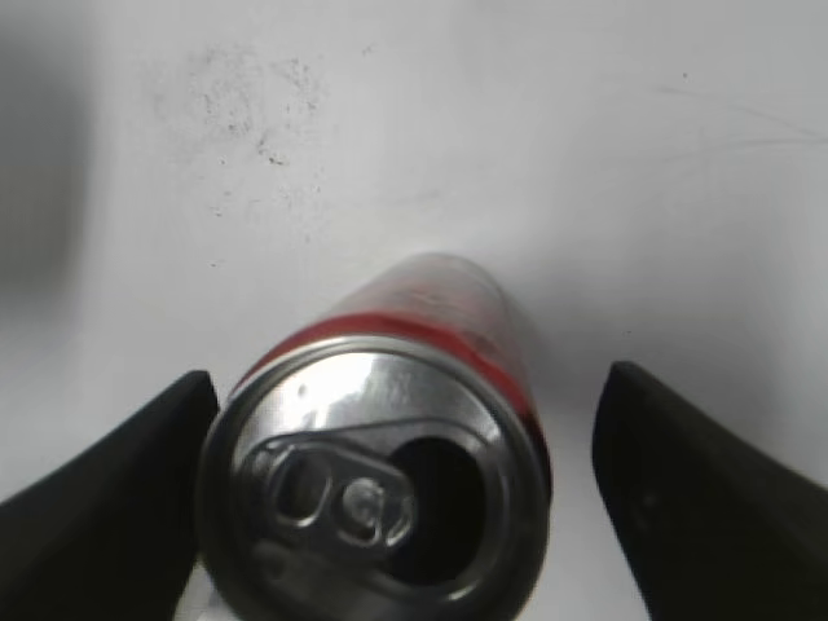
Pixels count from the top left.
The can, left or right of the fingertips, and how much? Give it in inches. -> 0.2 in to the left
